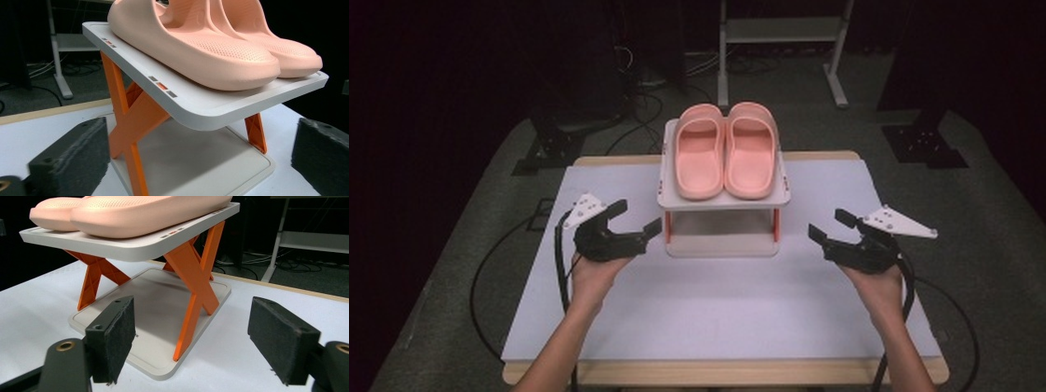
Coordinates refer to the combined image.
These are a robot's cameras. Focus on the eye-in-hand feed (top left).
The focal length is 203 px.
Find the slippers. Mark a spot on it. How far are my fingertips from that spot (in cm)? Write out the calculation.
Where the fingertips would meet: pixel (200, 125), depth: about 11.4 cm
Slippers: pixel (195, 51), depth: about 16.6 cm
Forward = object depth - fingertip depth = 16.6 - 11.4 = 5.2 cm
Right of the fingertips: about 0.1 cm
Down from the fingertips: about -5.7 cm
Straight-line distance = sqrt(forward^2 + right^2 + down^2) = sqrt(5.2^2 + 0.1^2 + (-5.7)^2) = 7.7 cm
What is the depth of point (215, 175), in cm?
30.7
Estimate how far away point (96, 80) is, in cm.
187.6
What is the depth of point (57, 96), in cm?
156.9
